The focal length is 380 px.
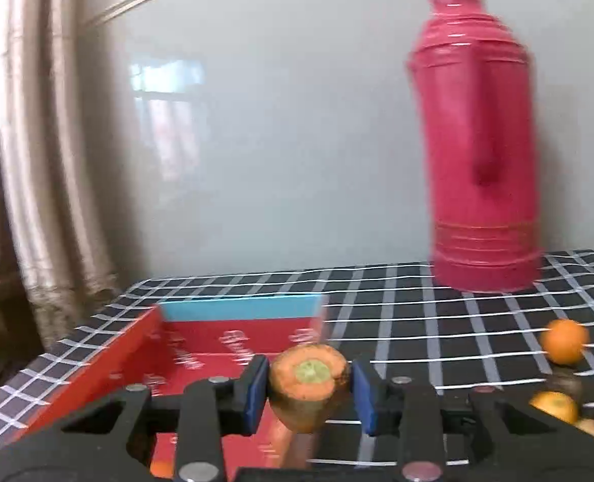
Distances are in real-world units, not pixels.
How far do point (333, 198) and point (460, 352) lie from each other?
314 mm

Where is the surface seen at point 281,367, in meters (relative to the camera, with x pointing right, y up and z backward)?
(-0.006, -0.044, -0.128)

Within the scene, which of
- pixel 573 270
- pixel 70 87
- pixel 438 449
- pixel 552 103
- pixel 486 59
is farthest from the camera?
pixel 70 87

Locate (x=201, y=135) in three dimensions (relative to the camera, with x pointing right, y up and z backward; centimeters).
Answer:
(-15.2, 16.9, -57.6)

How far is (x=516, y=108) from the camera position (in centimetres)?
32.7

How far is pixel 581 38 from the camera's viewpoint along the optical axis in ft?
1.25

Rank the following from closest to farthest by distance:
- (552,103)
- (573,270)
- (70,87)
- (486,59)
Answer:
(486,59) < (573,270) < (552,103) < (70,87)

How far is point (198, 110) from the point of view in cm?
56.8

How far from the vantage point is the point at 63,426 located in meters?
0.07

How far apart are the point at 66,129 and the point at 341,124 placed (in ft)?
1.50

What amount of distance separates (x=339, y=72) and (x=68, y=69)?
46.5cm

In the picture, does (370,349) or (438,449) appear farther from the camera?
(370,349)

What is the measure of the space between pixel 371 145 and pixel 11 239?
0.69 meters

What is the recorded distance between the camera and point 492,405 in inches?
3.04

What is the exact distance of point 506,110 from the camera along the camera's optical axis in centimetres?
32.6

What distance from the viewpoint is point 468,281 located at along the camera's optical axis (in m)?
0.39

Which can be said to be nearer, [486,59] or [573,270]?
[486,59]

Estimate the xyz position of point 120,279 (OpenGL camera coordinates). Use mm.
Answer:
(-348, -69, -687)

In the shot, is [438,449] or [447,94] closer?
[438,449]

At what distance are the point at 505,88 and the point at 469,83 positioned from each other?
0.169 feet

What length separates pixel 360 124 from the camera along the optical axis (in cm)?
50.9

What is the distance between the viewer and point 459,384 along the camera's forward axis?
0.801ft

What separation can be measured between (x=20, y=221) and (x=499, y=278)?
0.73 meters
